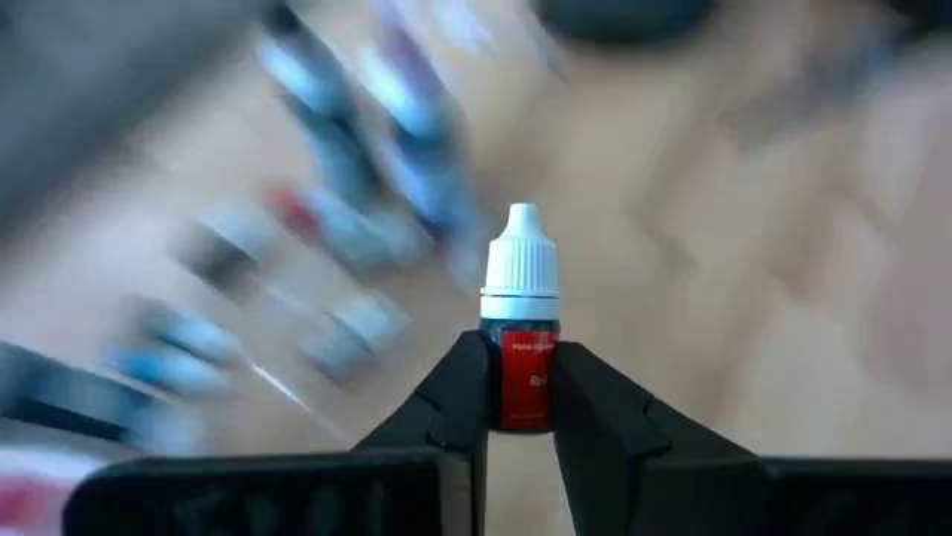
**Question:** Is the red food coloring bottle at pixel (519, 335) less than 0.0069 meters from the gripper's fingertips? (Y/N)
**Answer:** N.

